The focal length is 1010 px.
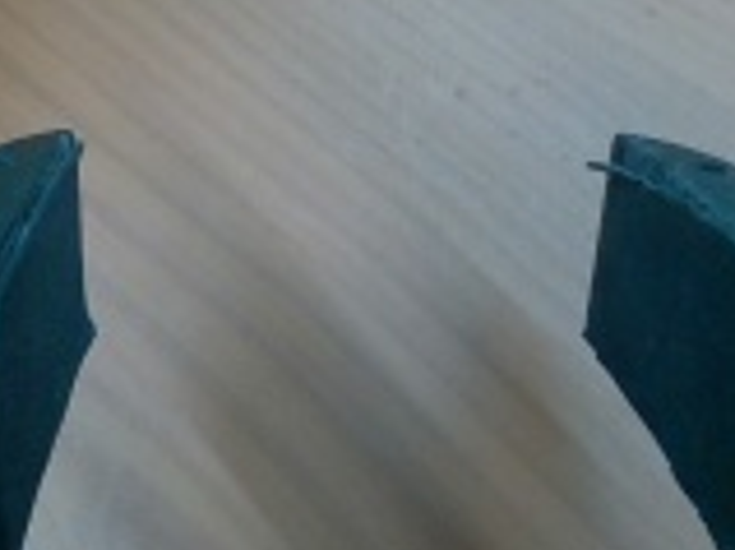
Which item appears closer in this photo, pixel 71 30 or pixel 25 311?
pixel 25 311

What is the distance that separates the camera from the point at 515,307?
5.85 inches

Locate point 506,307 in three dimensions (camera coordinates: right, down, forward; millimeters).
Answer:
(19, 4, 149)

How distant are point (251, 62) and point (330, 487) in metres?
0.066

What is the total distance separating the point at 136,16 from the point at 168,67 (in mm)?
11

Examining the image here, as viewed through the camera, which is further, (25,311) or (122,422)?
(122,422)

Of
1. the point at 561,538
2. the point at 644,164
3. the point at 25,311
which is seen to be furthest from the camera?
the point at 561,538

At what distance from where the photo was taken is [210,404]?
146 millimetres

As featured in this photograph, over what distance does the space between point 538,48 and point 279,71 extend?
40 millimetres

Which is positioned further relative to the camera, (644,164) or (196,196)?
(196,196)

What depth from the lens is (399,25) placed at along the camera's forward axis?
15.8 cm

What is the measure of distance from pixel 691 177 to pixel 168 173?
0.270ft

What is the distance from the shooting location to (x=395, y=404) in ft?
0.479

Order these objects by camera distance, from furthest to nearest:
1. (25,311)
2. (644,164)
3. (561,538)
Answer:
(561,538)
(644,164)
(25,311)

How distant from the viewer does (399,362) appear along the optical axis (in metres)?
0.147

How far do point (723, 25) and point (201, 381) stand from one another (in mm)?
96

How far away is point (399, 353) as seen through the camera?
0.484 ft

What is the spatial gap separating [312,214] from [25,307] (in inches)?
3.06

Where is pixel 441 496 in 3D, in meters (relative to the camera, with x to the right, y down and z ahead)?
(0.010, 0.030, 0.144)

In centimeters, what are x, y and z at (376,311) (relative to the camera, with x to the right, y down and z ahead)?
(0.1, 0.5, 14.9)

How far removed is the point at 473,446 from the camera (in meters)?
0.145

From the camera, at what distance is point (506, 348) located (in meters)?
0.148

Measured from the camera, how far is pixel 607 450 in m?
0.145
